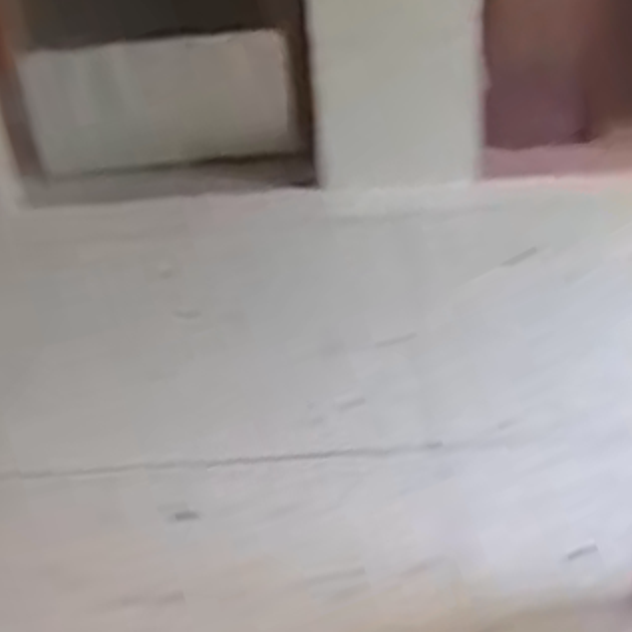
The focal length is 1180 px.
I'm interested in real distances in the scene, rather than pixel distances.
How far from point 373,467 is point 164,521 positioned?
39.8 cm

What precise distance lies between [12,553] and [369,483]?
69.5 cm

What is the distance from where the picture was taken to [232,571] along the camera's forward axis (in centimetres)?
197.0

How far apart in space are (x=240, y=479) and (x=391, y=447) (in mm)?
298

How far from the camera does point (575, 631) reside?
174.0 centimetres

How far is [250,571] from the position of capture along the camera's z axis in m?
1.950

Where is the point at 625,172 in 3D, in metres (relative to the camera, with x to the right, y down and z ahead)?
(0.760, -0.350, 2.869)

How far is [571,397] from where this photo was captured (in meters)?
2.230

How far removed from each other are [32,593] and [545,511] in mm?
968

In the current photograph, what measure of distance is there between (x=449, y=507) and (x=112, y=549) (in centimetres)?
61.5

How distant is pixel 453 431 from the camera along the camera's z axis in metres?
2.246

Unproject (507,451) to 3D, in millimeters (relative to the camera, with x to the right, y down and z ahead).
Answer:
(358, 255, 2177)

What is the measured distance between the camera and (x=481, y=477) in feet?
7.041

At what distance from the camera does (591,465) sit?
2.099 metres

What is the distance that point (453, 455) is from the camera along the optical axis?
2.201 metres

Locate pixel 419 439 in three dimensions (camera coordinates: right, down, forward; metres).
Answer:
(0.201, 0.240, 2.254)

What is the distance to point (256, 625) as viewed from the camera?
180.9cm
